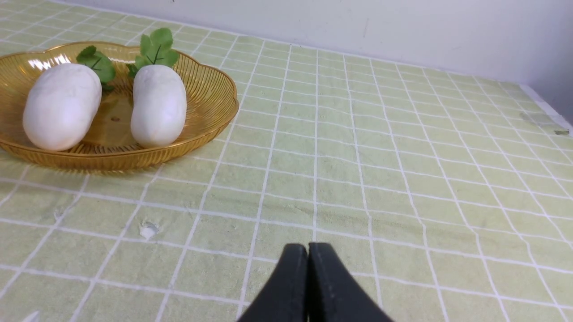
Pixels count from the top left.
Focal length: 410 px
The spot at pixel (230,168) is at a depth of 399 millimeters.
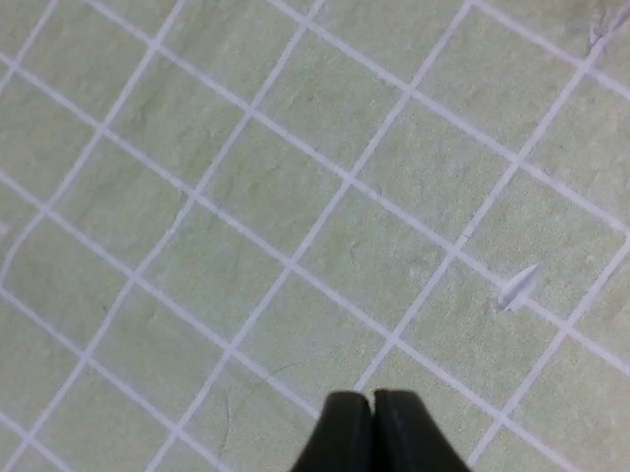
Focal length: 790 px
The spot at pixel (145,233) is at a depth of 318 millimeters.
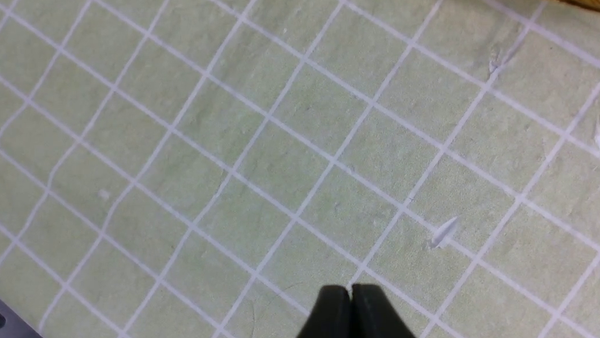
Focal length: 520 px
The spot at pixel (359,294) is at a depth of 107 millimeters.
